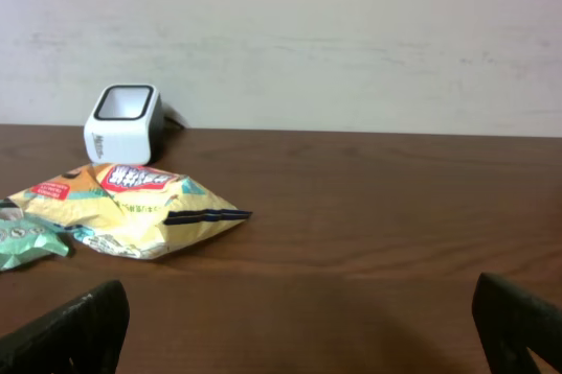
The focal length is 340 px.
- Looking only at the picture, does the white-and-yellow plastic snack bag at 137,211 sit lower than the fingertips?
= No.
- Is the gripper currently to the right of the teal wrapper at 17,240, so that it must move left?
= Yes.
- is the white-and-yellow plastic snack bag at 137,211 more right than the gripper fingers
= No.
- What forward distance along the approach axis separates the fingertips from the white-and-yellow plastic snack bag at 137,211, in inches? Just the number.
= 8.4
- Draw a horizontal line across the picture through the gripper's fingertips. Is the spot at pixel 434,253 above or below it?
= Above.
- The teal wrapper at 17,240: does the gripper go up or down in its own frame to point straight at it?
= down
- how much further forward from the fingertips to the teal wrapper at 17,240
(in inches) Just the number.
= 7.4
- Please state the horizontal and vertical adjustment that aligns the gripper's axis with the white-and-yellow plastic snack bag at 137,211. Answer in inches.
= left 6.0 / down 3.4
